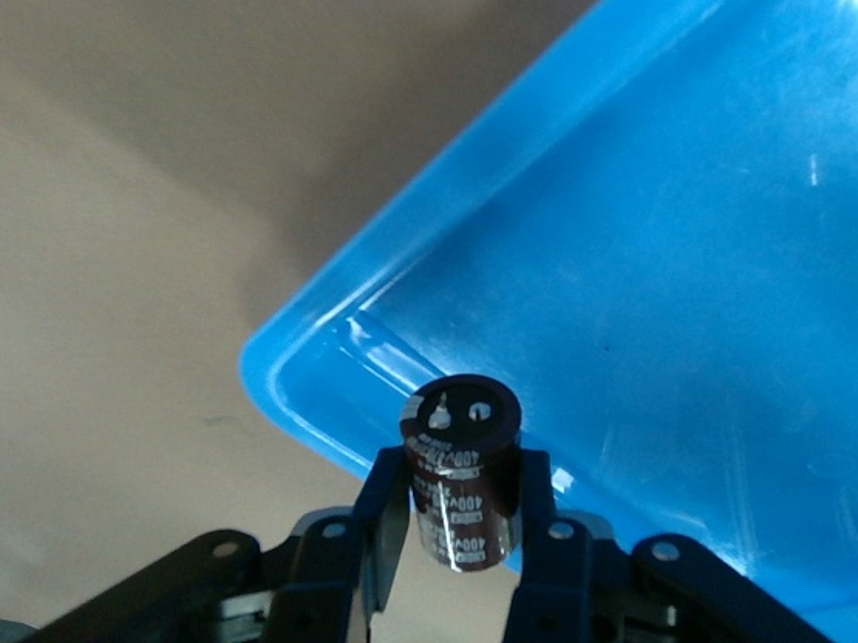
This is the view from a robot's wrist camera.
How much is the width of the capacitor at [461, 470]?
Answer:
3 centimeters
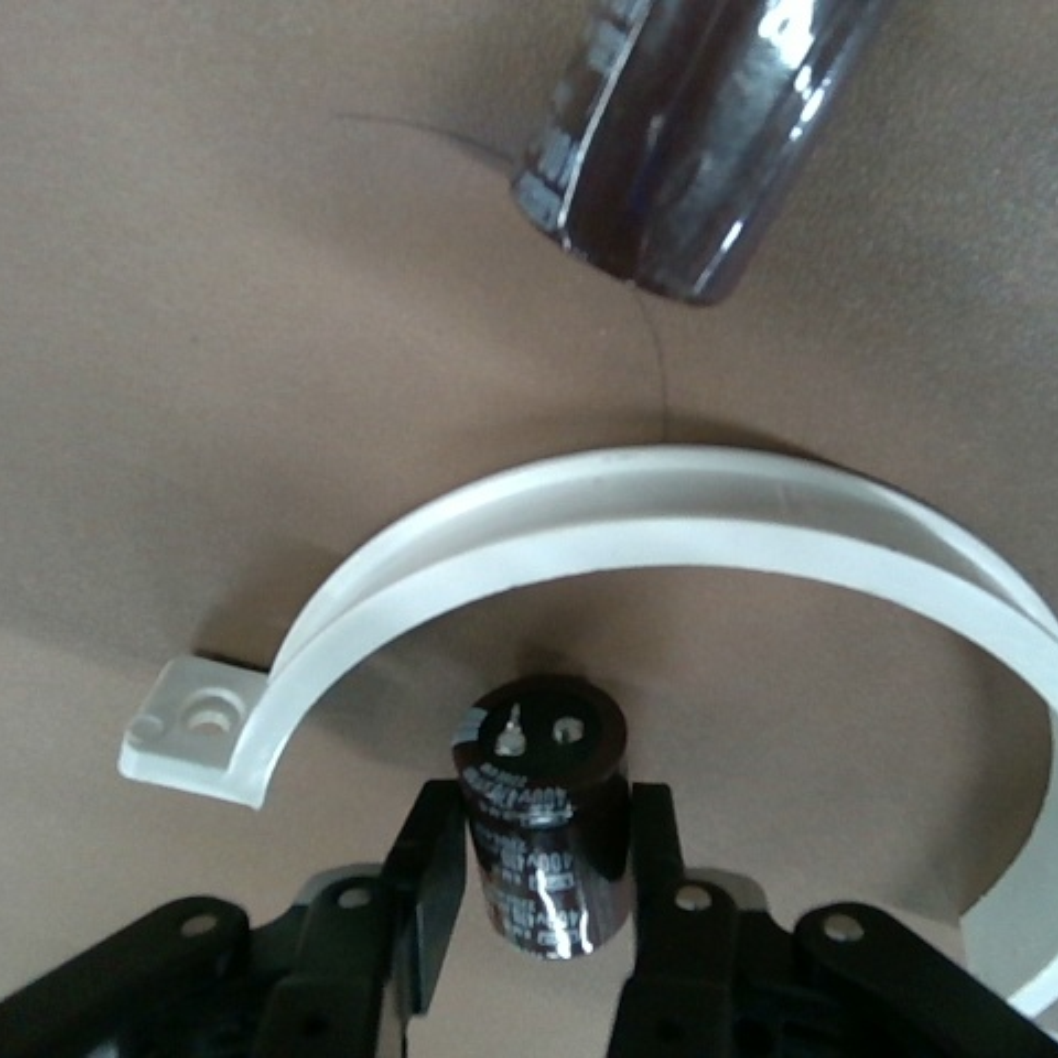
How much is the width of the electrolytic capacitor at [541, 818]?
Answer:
3 centimeters
